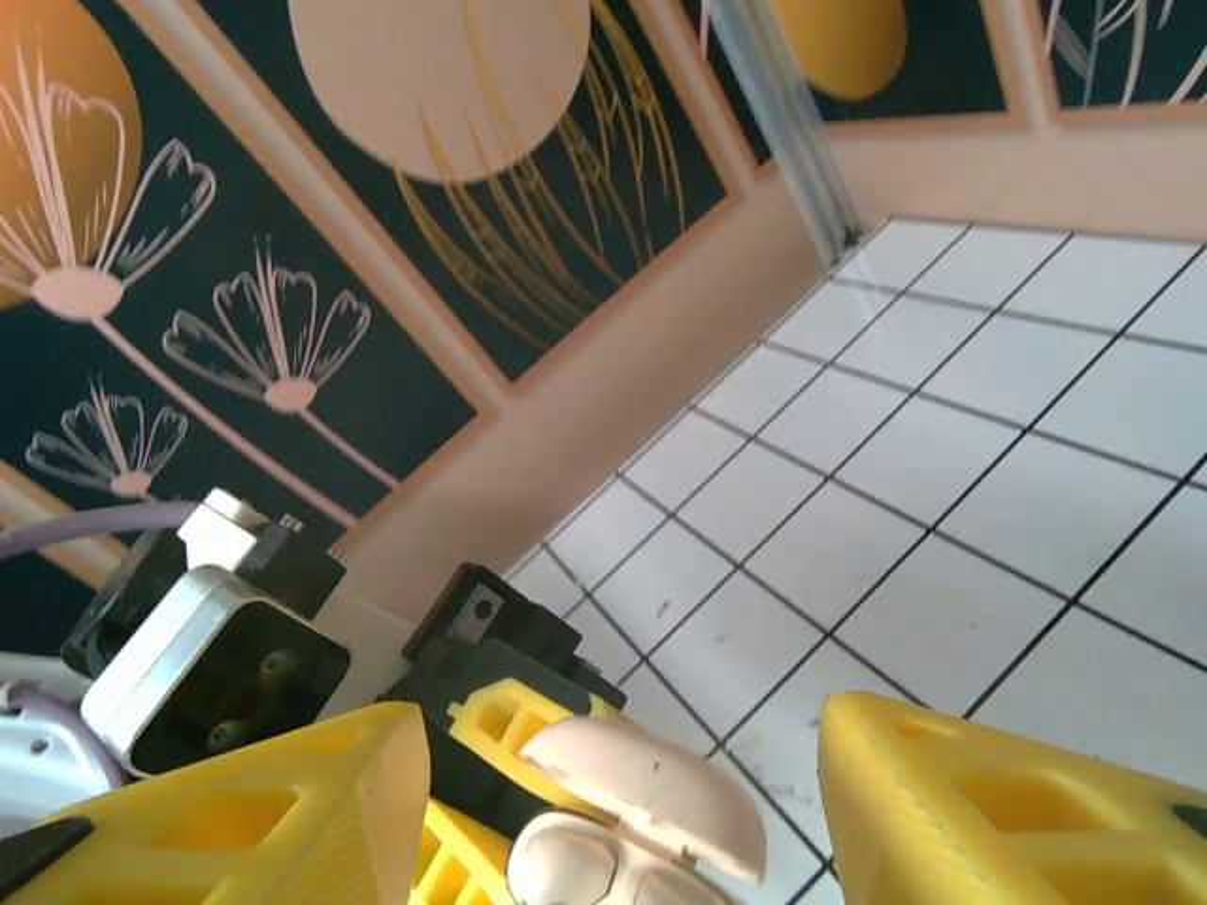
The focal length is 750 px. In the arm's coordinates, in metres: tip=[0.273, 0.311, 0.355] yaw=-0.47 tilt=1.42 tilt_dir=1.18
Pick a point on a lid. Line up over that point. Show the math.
Lid: at (672, 796)
Where the gripper would land: (763, 881)
Gap right in the picture ≈ -0.011 m
Gap up in the picture ≈ 0.012 m
Picture right, in the arm's axes = (cos(yaw), sin(yaw)) = (cos(-0.47), sin(-0.47)) = (0.892, -0.453)
Picture up, in the arm's axes = (-sin(yaw), cos(yaw)) = (0.453, 0.892)
Move = gap right · picture right + gap up · picture up = -0.011 · (0.892, -0.453) + 0.012 · (0.453, 0.892) = (-0.004, 0.016) m
Goal = tip + move = (0.273, 0.311) + (-0.004, 0.016) = (0.269, 0.327) m
Length of the move = √((-0.004)² + 0.016²) = 0.016 m
Lined up already (within 0.02 m)? 0.016 < 0.02, so yes
